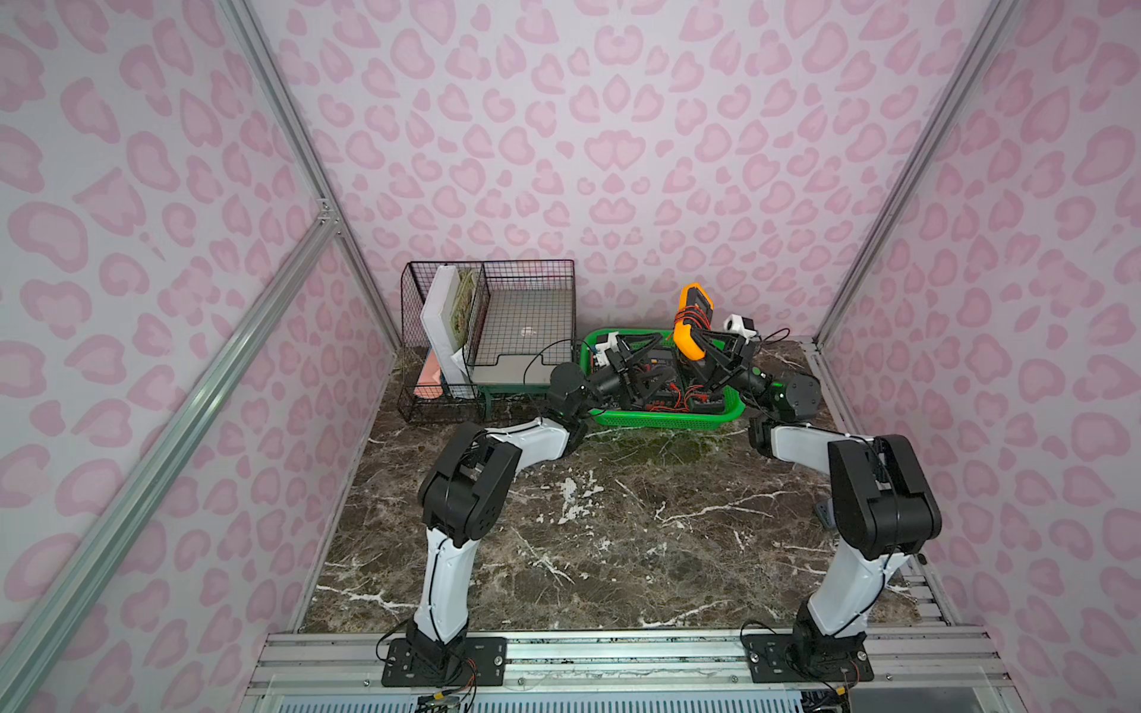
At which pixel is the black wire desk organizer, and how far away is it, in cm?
(481, 327), 105.3 cm
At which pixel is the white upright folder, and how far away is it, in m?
(447, 316), 0.957 m
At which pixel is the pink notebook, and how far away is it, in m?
(428, 387), 1.045 m
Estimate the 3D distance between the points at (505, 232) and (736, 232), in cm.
53.1
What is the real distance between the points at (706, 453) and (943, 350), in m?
0.50
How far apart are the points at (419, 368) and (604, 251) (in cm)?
56.9
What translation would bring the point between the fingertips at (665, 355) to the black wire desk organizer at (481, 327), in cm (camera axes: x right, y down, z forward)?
-39.4, -8.0, 23.2
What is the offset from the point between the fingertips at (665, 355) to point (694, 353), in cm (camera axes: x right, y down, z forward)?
3.8, -0.1, -6.3
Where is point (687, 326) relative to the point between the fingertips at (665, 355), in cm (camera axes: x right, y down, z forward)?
2.5, -4.5, -7.0
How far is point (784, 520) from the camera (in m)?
0.91
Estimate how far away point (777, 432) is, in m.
0.72
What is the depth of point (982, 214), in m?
0.78
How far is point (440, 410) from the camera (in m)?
1.09
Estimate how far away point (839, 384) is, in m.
1.19
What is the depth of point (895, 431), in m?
1.00
